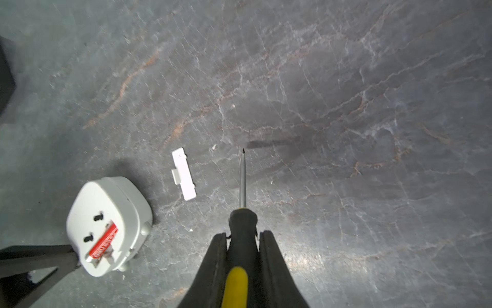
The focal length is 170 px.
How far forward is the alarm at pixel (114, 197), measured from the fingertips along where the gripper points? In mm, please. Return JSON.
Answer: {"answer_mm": 93}
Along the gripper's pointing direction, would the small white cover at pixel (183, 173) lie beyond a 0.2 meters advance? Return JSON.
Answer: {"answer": false}
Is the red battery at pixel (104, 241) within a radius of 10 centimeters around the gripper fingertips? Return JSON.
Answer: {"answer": false}
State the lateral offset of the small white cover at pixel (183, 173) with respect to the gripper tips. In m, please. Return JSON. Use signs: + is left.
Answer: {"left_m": 0.072}
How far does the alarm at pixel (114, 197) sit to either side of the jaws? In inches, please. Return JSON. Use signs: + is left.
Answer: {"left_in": 5.9}
